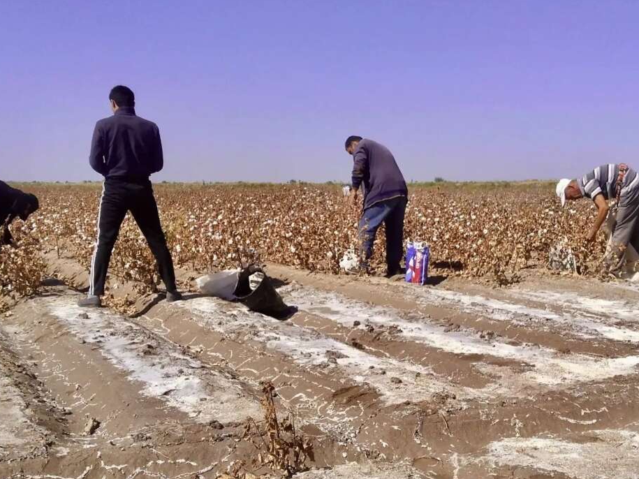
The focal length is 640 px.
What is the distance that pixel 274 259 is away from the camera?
28.1 ft

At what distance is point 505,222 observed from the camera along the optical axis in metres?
9.26

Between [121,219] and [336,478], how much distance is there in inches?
151

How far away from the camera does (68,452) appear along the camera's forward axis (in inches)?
112

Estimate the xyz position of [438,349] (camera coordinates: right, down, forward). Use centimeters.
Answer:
(85, 79, 456)

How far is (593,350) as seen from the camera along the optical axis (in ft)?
14.6

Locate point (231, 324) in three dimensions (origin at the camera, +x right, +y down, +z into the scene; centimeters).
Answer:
(-71, 68, 518)

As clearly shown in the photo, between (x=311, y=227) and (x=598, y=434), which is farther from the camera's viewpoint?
(x=311, y=227)

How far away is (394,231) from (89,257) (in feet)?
13.4

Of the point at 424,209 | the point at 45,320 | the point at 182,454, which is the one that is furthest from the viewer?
the point at 424,209

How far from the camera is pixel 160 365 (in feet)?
13.6

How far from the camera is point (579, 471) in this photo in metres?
2.69

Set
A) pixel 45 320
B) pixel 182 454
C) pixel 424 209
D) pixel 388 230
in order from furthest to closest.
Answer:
1. pixel 424 209
2. pixel 388 230
3. pixel 45 320
4. pixel 182 454

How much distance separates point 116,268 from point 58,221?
5.49 m

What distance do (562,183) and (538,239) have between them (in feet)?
3.45

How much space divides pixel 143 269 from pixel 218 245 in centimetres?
131

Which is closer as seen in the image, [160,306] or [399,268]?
[160,306]

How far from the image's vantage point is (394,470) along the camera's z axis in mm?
2756

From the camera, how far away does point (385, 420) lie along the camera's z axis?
3.20 metres

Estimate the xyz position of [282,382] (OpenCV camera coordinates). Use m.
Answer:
(-0.22, 0.87, 3.90)

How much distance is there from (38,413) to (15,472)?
2.51ft

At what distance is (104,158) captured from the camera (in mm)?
5679
